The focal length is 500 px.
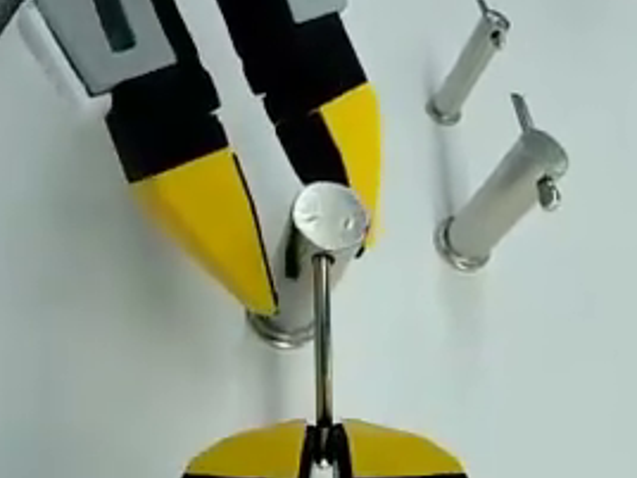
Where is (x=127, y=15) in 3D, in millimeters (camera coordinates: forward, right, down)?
(98, -42, -49)

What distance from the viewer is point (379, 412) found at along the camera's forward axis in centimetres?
16.3

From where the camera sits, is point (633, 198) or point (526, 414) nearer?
point (526, 414)

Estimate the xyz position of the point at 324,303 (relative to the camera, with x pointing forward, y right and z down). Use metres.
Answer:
(0.126, 0.002, 0.016)

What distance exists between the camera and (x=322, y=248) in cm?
11.7

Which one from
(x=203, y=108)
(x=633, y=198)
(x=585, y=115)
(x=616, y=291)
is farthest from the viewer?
(x=585, y=115)

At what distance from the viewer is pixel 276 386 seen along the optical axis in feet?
0.521

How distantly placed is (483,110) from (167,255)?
184 mm

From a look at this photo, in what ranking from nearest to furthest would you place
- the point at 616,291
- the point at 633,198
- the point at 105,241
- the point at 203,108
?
the point at 203,108 → the point at 105,241 → the point at 616,291 → the point at 633,198

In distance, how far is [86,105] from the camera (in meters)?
0.099

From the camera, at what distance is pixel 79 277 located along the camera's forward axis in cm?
15.9

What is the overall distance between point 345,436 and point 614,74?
1.201 ft

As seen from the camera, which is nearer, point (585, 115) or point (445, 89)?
point (445, 89)

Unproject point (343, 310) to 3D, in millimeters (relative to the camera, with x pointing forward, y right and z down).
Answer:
(179, 9, 26)

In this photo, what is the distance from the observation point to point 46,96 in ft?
0.632

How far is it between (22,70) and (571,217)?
279mm

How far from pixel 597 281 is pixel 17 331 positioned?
0.246m

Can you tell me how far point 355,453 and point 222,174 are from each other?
0.224ft

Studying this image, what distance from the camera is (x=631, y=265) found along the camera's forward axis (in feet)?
0.756

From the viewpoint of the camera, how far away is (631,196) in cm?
25.9

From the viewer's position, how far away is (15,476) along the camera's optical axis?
0.121 m

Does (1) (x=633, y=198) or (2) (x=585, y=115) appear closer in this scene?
(1) (x=633, y=198)

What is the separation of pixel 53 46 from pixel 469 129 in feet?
0.676
